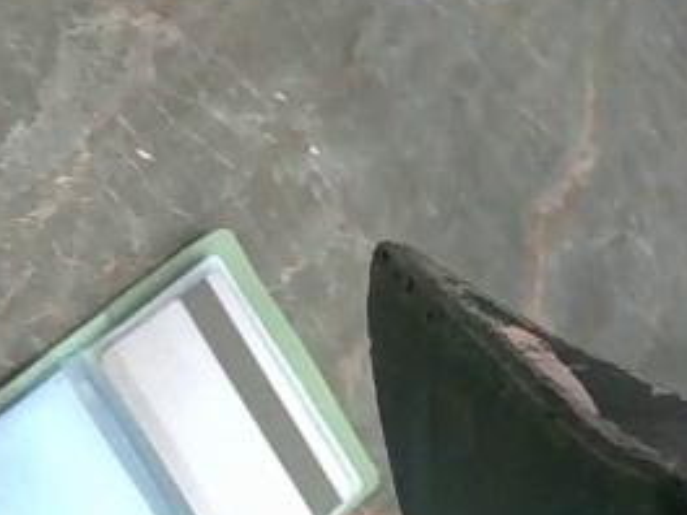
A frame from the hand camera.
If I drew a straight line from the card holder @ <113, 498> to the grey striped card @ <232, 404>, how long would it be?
It comes to 53 mm.

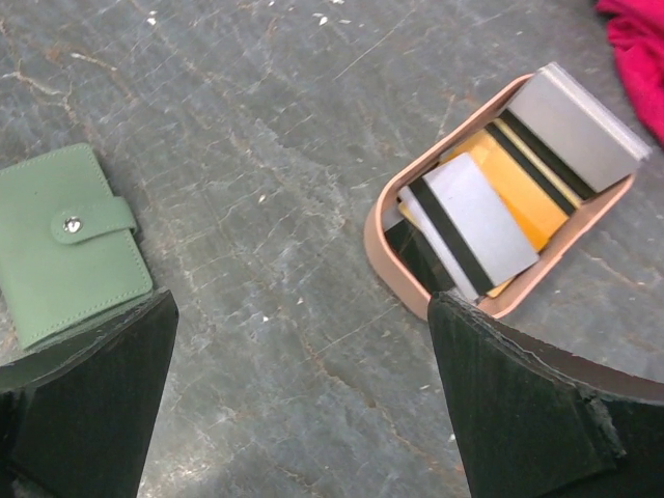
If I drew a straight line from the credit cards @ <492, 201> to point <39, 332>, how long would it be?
It comes to 281 mm.

